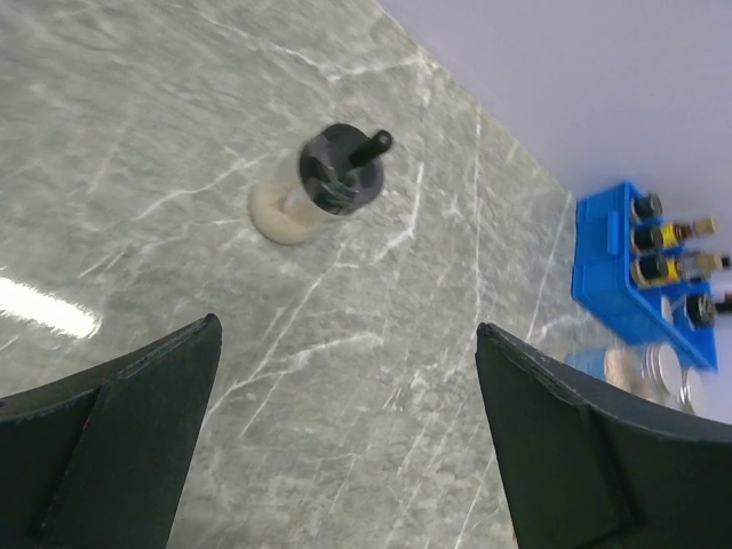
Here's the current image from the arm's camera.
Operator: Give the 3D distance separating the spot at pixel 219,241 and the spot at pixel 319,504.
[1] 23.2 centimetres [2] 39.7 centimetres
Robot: [1]
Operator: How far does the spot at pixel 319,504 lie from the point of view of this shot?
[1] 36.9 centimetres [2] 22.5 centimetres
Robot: [1]
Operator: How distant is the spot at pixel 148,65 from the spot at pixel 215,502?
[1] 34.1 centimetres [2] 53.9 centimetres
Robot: [1]
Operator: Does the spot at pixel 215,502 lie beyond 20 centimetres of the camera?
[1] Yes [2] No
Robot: [1]
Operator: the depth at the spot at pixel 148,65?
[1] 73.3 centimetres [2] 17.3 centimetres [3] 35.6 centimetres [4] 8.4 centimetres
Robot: [3]
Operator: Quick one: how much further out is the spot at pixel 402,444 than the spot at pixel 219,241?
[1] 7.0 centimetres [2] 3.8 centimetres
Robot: [1]
